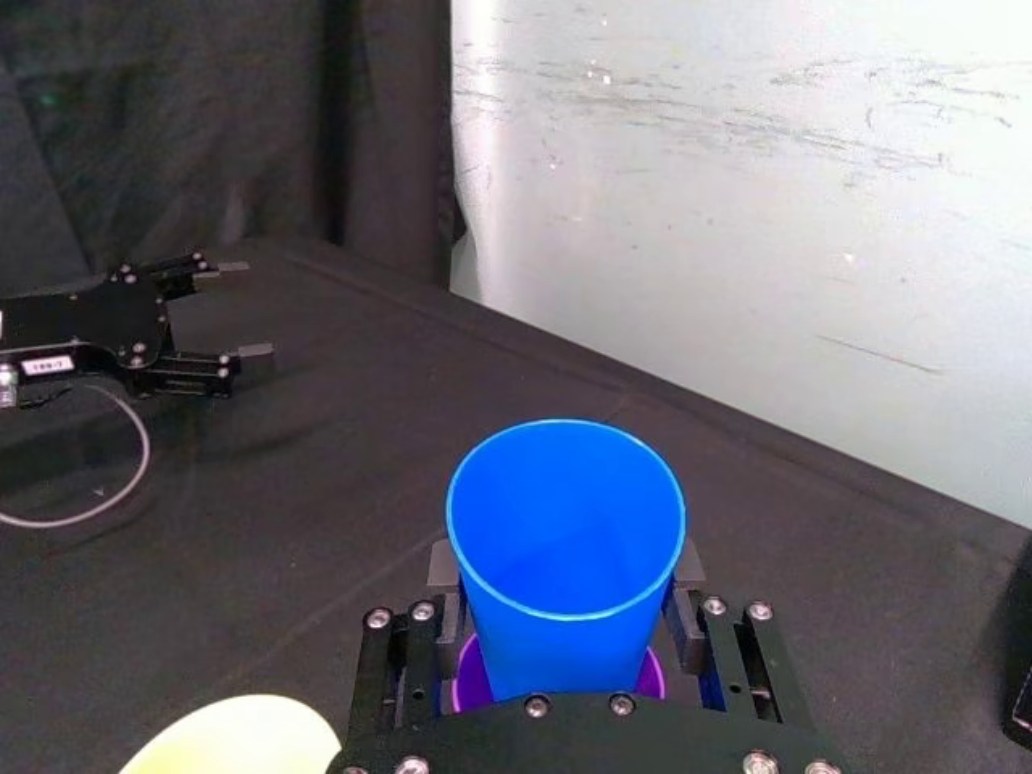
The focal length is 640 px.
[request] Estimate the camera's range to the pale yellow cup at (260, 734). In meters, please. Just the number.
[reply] 0.185
